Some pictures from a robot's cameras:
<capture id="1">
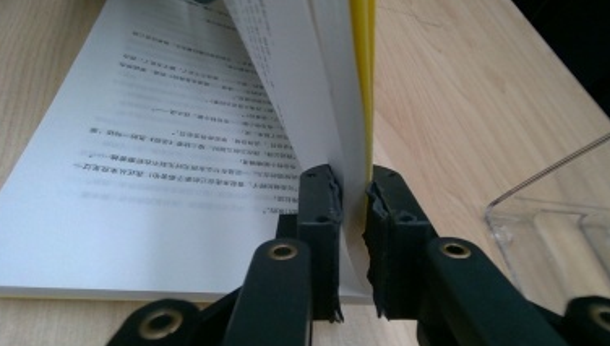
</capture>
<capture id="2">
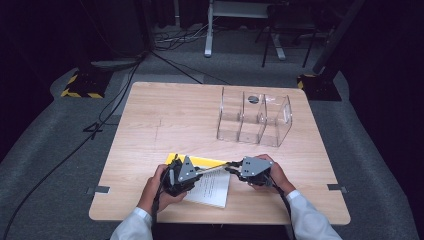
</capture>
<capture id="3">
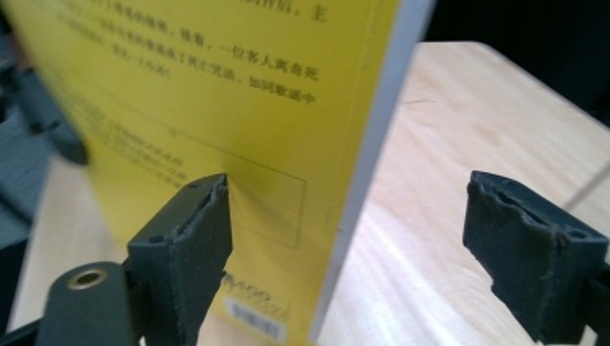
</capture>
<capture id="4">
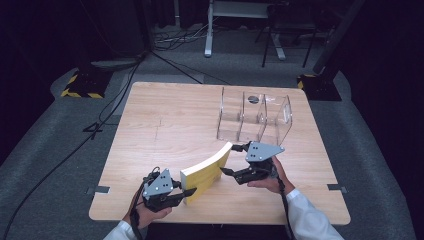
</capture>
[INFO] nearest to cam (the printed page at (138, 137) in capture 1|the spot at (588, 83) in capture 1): the printed page at (138, 137) in capture 1
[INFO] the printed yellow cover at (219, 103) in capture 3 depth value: 10.1 centimetres
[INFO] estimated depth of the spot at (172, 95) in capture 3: 10.7 centimetres
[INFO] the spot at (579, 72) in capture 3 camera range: 129.6 centimetres
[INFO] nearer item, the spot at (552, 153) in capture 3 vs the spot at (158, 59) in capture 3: the spot at (158, 59) in capture 3
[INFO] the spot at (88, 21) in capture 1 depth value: 20.2 centimetres
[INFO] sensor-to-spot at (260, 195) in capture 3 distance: 11.5 centimetres
